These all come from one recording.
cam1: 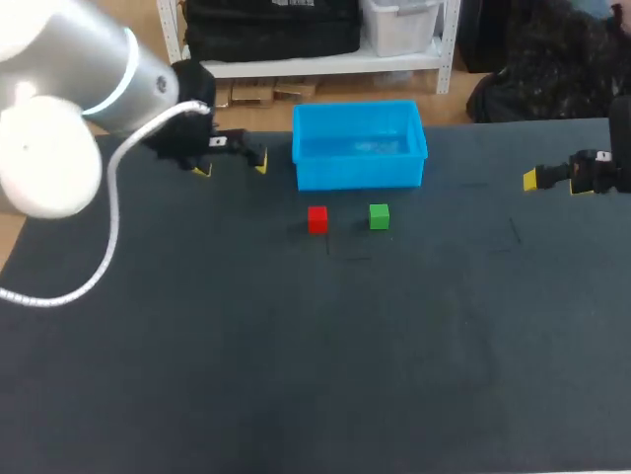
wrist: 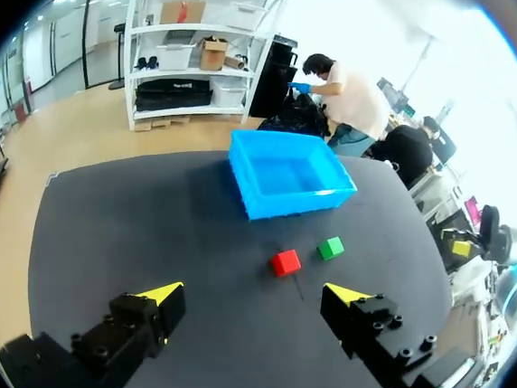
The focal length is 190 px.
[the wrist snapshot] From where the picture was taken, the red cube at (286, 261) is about 270 millimeters away.
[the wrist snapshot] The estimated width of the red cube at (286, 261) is 41 millimeters.
